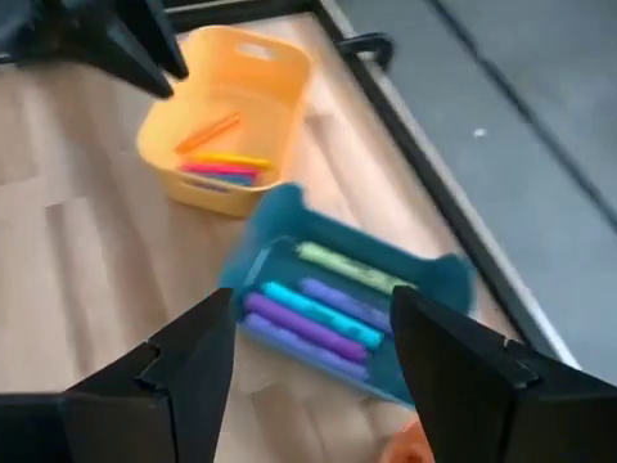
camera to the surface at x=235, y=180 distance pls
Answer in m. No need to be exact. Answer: 0.45 meters
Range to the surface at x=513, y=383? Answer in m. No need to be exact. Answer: 0.06 meters
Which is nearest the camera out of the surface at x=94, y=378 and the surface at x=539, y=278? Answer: the surface at x=94, y=378
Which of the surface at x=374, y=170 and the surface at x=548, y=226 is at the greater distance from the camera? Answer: the surface at x=548, y=226
